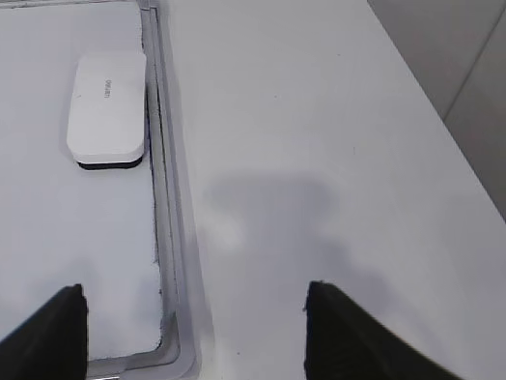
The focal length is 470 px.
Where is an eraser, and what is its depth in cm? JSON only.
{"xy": [108, 108], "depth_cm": 39.0}
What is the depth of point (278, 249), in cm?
35.5
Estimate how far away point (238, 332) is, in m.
0.317
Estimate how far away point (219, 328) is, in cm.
31.9
